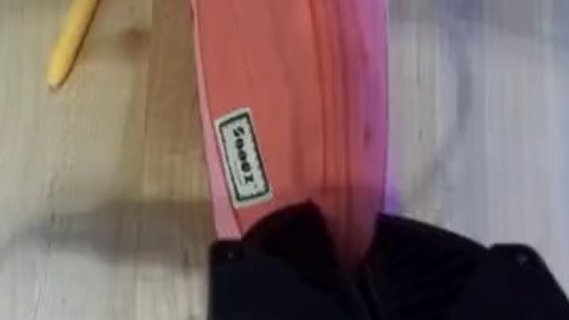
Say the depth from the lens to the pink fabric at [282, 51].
Around 19.9 cm
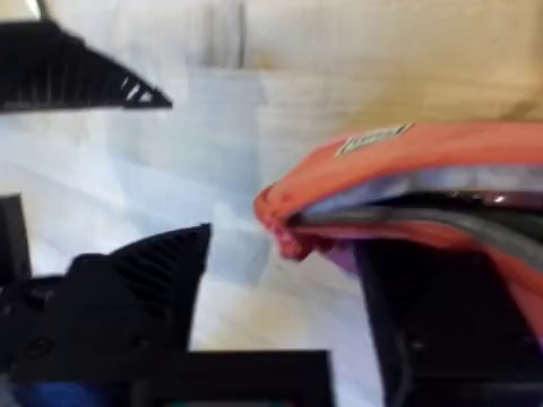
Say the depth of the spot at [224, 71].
Around 31.6 cm
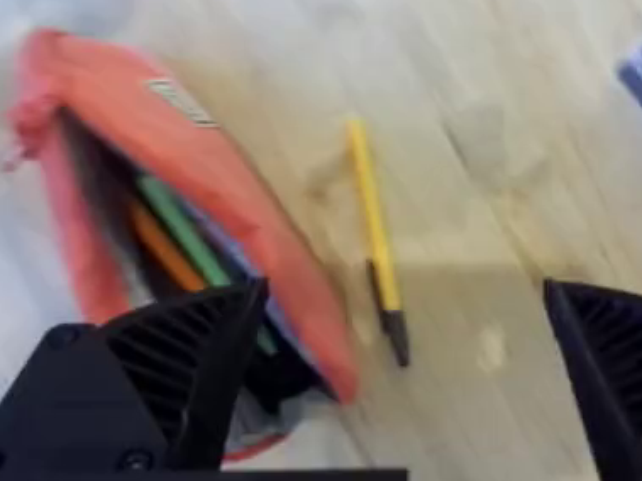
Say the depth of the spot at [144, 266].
Around 34.6 cm
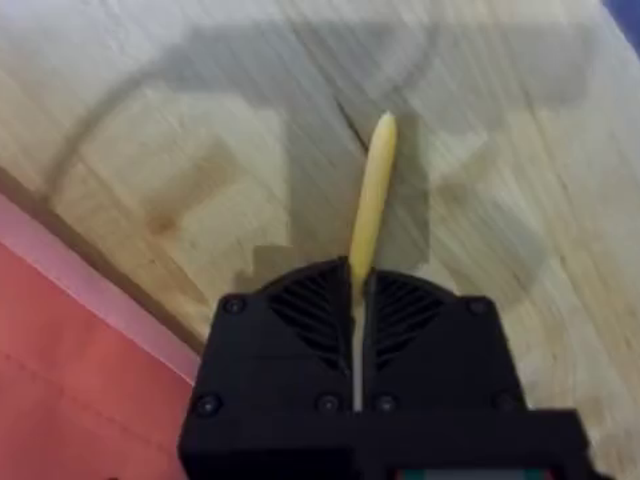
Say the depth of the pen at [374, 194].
Around 19.1 cm
